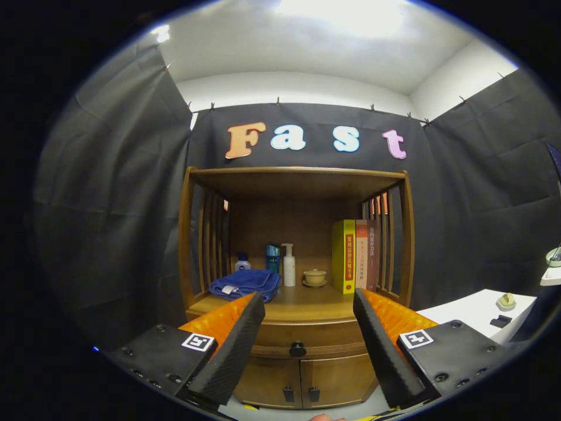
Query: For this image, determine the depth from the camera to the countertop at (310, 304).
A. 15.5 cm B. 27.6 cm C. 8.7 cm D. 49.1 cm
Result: D
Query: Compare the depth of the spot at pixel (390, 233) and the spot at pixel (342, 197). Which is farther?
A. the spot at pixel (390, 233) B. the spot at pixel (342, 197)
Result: B
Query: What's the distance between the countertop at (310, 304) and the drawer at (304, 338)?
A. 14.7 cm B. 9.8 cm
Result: A
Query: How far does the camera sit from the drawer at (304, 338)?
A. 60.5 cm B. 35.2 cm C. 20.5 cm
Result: B
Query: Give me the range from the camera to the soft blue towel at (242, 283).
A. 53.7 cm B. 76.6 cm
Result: A
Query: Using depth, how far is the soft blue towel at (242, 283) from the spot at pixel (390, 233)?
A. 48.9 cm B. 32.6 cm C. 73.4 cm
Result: A
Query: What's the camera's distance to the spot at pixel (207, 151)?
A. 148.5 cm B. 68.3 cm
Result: A
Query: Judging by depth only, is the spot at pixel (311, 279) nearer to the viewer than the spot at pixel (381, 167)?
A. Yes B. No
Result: A
